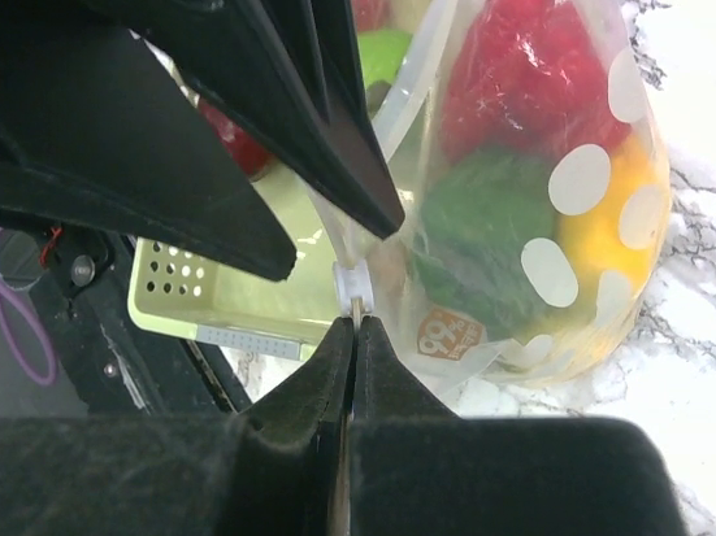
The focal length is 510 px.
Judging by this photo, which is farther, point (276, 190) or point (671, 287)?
point (276, 190)

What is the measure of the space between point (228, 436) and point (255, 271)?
0.102 m

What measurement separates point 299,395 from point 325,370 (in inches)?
0.49

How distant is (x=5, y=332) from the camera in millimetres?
539

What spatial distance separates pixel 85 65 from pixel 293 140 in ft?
0.151

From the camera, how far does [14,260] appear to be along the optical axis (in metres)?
0.549

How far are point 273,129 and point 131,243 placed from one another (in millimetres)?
452

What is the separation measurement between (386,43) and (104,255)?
339 mm

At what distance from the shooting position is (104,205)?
10.1 cm

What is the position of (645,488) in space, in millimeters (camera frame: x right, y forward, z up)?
(18, 30, -13)

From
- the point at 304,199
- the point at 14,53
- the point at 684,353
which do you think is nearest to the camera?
the point at 14,53

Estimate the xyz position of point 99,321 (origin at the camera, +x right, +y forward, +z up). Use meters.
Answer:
(-0.244, 0.491, -0.050)

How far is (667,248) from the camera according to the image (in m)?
0.310

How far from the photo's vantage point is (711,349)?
29.6 cm

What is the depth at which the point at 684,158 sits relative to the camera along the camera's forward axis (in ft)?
1.020

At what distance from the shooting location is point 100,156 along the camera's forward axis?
0.099 meters

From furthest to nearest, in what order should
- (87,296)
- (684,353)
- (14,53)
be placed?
(87,296) > (684,353) > (14,53)

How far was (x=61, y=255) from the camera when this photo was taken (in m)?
0.515

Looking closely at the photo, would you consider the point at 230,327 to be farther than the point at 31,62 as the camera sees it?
Yes

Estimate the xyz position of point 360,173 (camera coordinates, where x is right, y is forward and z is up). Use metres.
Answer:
(0.001, 0.112, 0.021)

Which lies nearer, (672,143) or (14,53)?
(14,53)

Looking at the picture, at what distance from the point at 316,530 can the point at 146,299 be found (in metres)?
0.345

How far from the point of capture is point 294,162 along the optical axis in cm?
10.1
